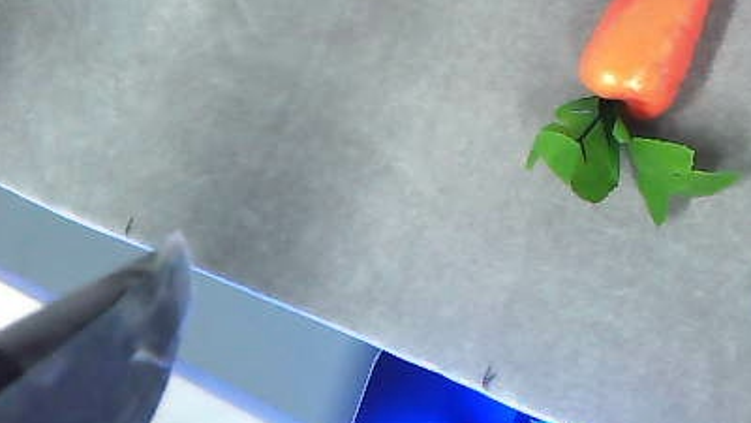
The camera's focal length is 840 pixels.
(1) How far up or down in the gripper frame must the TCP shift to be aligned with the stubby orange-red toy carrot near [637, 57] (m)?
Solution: The up/down offset of the stubby orange-red toy carrot near [637, 57] from the tool axis, in the tool frame, is 0.032 metres down.
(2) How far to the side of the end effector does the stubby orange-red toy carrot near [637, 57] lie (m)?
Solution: Best guess: 0.060 metres right.
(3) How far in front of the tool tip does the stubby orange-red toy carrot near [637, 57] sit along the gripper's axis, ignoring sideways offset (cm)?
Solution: The stubby orange-red toy carrot near [637, 57] is 20.3 centimetres ahead.
